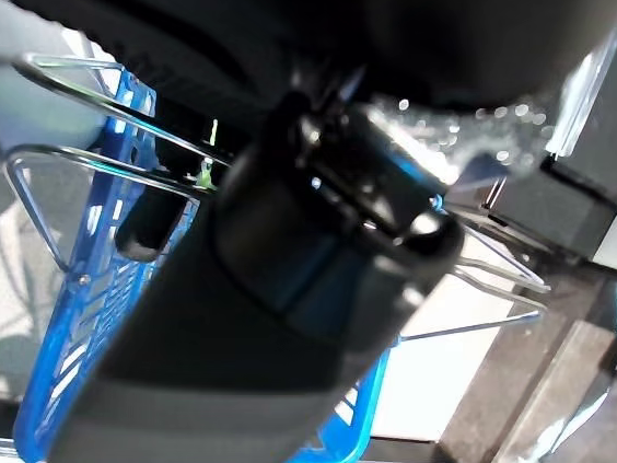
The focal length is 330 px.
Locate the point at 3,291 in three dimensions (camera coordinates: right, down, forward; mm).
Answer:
(-442, 87, 469)

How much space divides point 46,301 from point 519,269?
0.98 meters

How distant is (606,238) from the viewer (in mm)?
656

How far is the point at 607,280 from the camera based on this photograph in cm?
69.8

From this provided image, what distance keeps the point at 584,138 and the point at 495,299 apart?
1.419 feet

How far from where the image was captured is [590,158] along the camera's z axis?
0.54 m

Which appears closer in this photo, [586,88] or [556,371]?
[586,88]

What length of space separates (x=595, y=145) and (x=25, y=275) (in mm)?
900

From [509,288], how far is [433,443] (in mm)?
470

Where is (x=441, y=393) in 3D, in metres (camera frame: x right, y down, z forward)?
(0.346, 0.423, 0.838)

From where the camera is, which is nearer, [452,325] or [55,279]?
[55,279]

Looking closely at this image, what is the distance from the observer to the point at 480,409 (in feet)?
2.67

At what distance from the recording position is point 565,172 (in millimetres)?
542

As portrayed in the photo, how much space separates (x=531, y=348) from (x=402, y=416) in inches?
13.79

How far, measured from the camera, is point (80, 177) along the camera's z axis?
1.556 feet

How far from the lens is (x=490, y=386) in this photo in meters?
0.81

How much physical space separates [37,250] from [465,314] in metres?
0.86

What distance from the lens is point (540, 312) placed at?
778 mm

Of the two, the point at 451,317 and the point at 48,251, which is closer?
the point at 48,251

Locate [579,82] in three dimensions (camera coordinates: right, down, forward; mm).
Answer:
(404, -222, 507)

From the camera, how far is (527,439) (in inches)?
29.66
